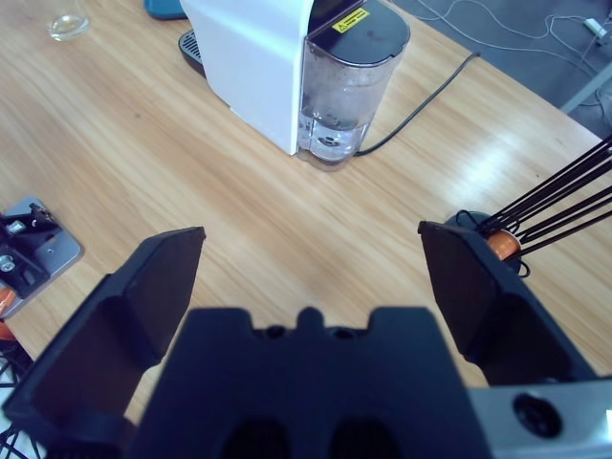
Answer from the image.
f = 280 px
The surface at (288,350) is 28.5 centimeters above the table.
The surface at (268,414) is 29.1 centimeters above the table.
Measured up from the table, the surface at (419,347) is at 28.8 centimeters.
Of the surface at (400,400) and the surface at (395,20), the surface at (400,400) is higher.
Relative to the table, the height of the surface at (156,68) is 0.0 centimeters.
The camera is 34.0 centimeters above the table.
